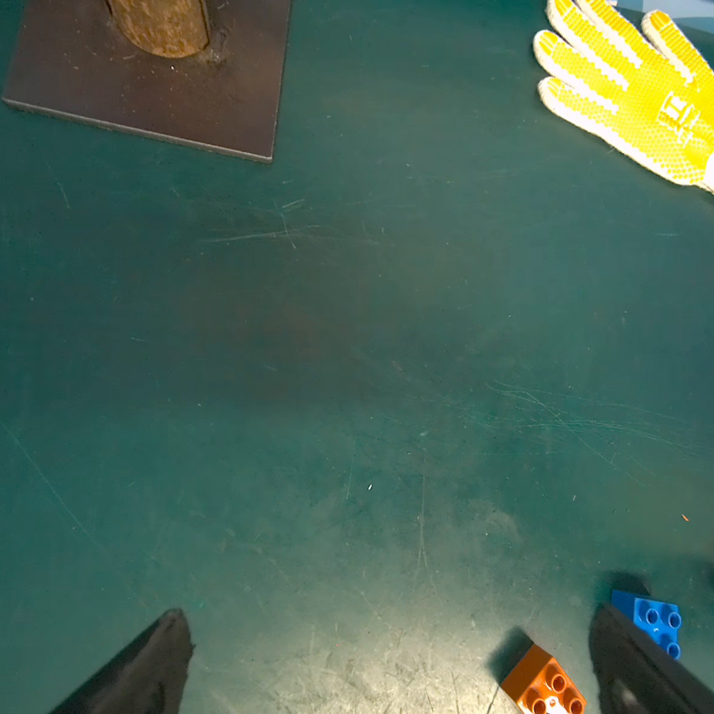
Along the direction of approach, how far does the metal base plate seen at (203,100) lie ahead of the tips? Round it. 23 cm more.
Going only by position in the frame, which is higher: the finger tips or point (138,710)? The finger tips are higher in the frame.
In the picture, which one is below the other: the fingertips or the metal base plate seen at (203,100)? In the picture, the fingertips are below the metal base plate seen at (203,100).
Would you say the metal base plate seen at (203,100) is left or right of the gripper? Confirmed: left.
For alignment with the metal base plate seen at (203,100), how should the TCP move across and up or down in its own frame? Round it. Shift 12 cm left and 12 cm up.
